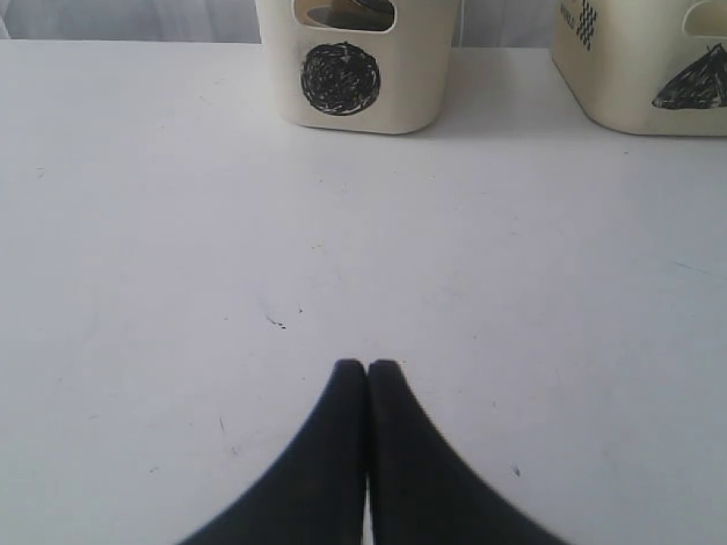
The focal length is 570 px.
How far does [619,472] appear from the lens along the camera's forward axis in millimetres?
265

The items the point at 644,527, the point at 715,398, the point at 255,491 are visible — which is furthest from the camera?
the point at 715,398

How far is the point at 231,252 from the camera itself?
37.7 centimetres

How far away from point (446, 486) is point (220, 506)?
0.20 m

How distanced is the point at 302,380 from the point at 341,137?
10.53 inches

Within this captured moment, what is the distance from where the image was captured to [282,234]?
393mm

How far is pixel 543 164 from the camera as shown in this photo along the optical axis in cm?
47.4

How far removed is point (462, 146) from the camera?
19.38 inches

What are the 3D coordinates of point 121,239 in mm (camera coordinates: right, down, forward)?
(-163, -22, 385)

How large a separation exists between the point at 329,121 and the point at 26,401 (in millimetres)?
315

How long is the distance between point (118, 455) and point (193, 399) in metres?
0.04

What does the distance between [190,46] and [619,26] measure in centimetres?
45.5

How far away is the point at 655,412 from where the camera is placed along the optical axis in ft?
0.95

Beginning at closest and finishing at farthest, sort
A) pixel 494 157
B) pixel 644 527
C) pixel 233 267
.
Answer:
pixel 644 527 → pixel 233 267 → pixel 494 157

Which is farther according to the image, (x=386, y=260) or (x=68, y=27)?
(x=68, y=27)

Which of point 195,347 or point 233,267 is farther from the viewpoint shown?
point 233,267

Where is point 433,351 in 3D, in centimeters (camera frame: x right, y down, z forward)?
(3.8, 4.3, 31.5)

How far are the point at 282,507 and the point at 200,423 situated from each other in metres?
0.22

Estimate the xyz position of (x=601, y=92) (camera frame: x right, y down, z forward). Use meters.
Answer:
(0.206, -0.156, 0.494)

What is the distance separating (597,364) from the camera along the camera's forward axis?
313 mm

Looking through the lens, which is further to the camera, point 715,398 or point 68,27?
point 68,27

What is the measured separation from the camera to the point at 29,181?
1.430 ft

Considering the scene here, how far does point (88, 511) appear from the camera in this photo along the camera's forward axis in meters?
0.24
